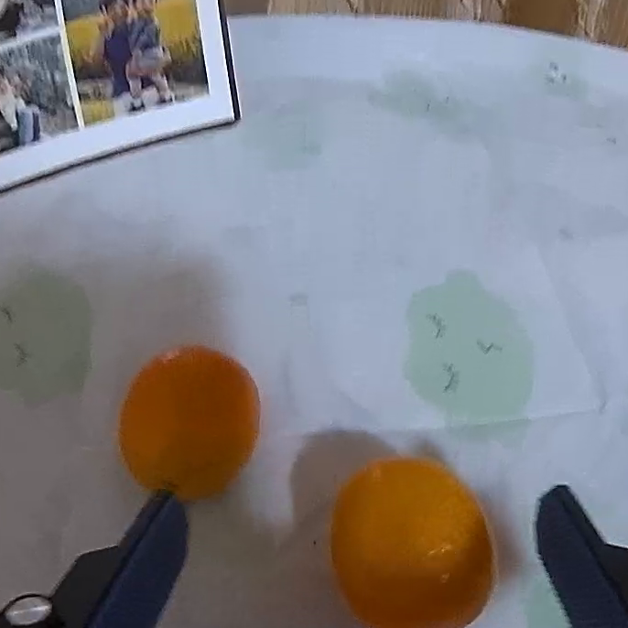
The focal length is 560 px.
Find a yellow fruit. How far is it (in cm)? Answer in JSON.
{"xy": [410, 533], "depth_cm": 11.3}
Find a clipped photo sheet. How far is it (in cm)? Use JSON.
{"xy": [24, 45], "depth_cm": 20.6}
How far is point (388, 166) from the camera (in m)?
0.255
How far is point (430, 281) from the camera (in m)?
0.207
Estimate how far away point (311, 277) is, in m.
0.204
